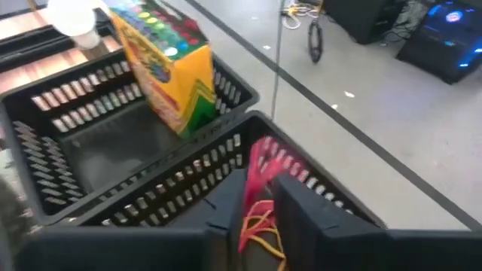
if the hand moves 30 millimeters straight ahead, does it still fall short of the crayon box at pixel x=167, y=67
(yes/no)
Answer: Yes
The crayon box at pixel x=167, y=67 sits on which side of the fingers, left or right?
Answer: Left
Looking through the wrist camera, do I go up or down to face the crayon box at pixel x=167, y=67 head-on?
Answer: Up
